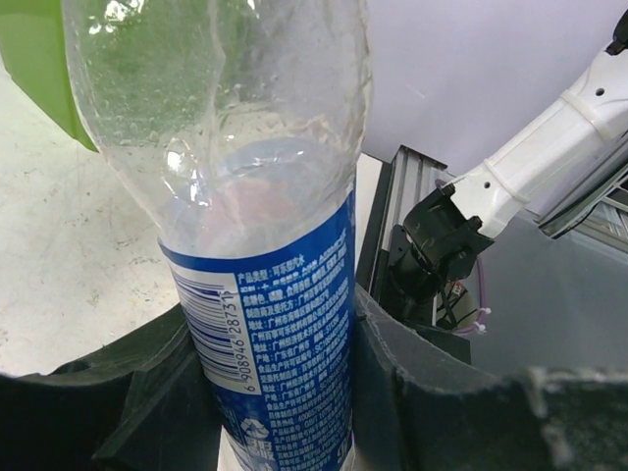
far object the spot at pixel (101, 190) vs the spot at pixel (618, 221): the spot at pixel (618, 221)
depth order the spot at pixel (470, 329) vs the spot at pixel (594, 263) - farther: the spot at pixel (594, 263)
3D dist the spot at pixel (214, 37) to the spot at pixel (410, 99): 27.4 inches
